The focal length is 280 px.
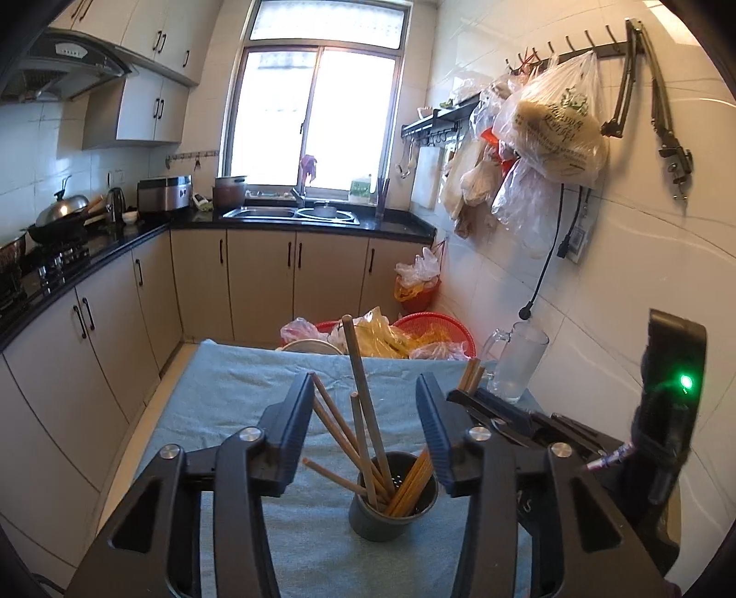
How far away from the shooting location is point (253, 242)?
133.1 cm

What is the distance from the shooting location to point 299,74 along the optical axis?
143.8cm

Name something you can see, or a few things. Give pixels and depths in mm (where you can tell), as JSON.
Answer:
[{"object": "grey metal cup", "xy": [391, 520], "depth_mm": 206}, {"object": "tall chopstick", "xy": [354, 349]}]

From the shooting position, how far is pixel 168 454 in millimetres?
66

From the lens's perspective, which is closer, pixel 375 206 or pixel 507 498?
pixel 507 498

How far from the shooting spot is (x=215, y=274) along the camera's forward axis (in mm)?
1377

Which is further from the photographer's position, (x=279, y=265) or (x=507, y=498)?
(x=279, y=265)

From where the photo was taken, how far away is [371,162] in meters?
1.797

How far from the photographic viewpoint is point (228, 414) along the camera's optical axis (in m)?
0.382

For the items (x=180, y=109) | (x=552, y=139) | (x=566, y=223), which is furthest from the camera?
(x=180, y=109)

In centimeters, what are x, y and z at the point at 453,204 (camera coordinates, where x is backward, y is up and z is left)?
(-100.3, 38.9, -33.5)

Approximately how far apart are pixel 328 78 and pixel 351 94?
8.05 inches

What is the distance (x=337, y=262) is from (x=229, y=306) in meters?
0.668

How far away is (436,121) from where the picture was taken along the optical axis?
1128 millimetres

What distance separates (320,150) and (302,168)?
32.1cm

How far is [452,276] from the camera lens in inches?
47.53

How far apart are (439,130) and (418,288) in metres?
0.854

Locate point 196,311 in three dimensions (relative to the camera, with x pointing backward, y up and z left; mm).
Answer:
(-1467, -32, 1010)
